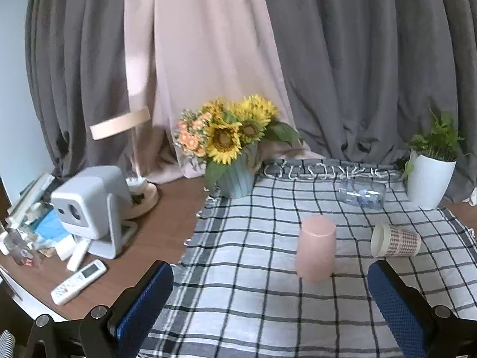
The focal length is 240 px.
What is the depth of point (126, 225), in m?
0.55
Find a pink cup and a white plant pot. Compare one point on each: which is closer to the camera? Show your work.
Pink cup: at (314, 263), depth ≈ 37.3 cm
White plant pot: at (430, 175), depth ≈ 51.2 cm
Depths: 37.3 < 51.2
Answer: pink cup
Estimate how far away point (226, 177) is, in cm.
62.2
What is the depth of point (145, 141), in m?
0.74
